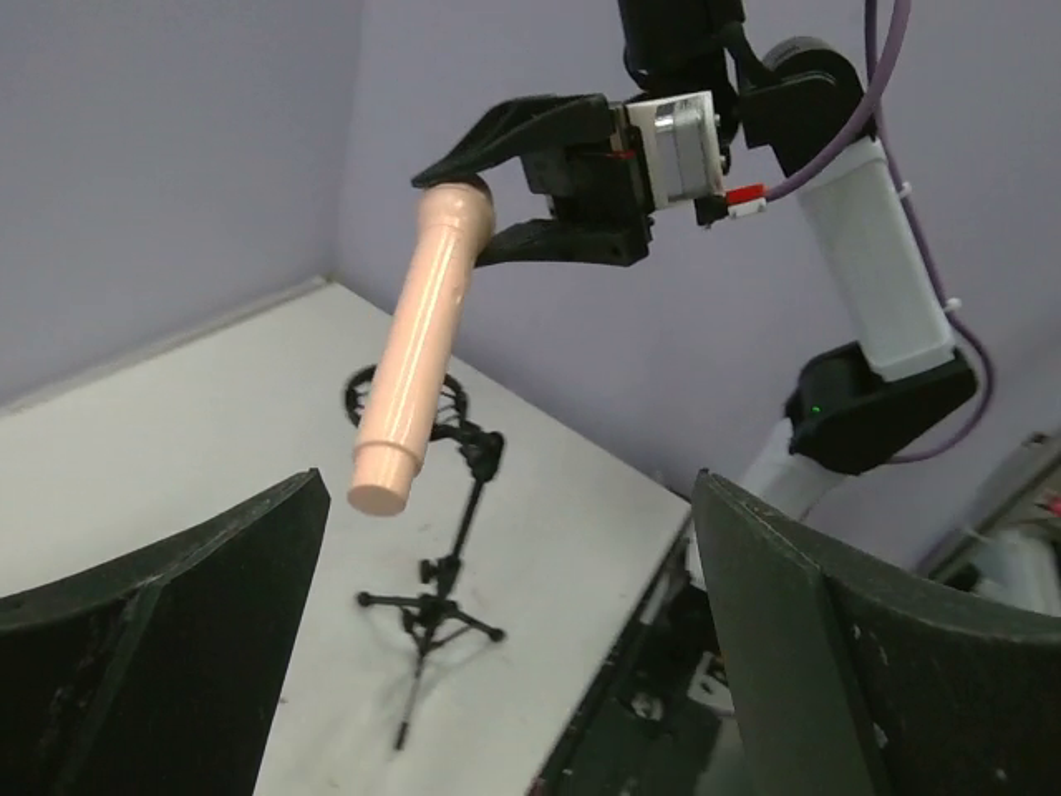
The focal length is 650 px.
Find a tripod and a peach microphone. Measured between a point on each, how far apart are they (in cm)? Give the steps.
Tripod: at (425, 612), depth ≈ 60.1 cm
Peach microphone: at (455, 223), depth ≈ 36.7 cm
Gap in the image plane ≈ 30.0 cm
Depth gap = 60.1 - 36.7 = 23.4 cm
Distance = √(gap in the image plane² + depth gap²) = √(30.0² + 23.4²) = 38.0 cm
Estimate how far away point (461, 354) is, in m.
1.114
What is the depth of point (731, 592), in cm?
12.0
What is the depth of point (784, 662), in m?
0.095
